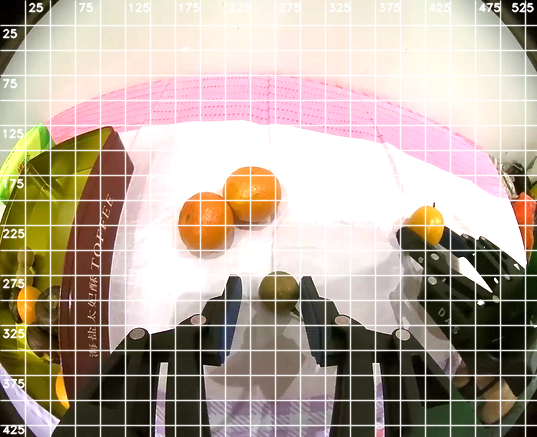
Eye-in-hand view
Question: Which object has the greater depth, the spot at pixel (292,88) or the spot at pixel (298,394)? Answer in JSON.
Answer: {"answer": "spot at pixel (292,88)"}

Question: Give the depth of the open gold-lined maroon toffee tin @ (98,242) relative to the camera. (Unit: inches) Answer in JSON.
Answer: {"answer_in": 4.4}

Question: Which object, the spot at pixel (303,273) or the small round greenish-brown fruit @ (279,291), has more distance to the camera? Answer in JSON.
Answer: {"answer": "spot at pixel (303,273)"}

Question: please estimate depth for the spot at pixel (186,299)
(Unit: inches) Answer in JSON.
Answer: {"answer_in": 5.0}

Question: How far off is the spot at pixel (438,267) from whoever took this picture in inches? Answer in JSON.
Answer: {"answer_in": 4.4}

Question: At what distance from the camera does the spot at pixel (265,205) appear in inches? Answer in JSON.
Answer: {"answer_in": 5.4}

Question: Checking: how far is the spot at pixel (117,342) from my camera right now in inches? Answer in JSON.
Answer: {"answer_in": 4.1}

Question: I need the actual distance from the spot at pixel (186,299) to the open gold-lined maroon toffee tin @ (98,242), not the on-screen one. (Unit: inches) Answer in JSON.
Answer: {"answer_in": 3.1}

